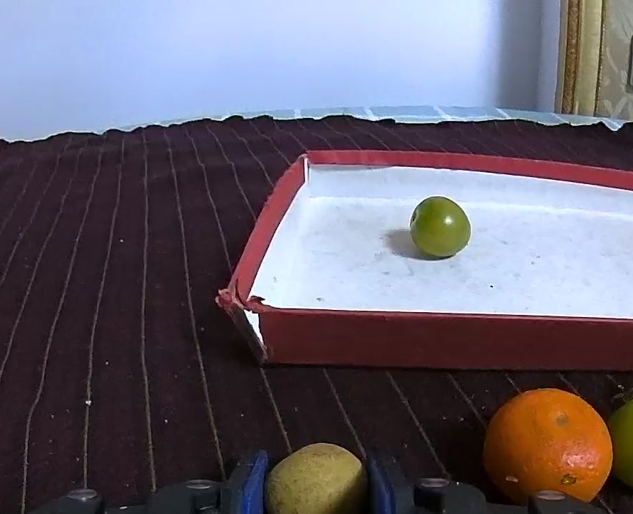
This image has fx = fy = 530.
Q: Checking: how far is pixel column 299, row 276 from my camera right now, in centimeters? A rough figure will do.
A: 28
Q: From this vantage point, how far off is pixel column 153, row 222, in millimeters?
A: 361
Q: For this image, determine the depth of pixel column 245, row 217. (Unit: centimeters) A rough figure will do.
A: 36
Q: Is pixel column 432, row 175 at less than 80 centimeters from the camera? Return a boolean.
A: True
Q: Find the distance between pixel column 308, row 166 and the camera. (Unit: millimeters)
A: 363
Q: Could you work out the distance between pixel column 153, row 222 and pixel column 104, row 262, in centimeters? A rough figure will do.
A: 6
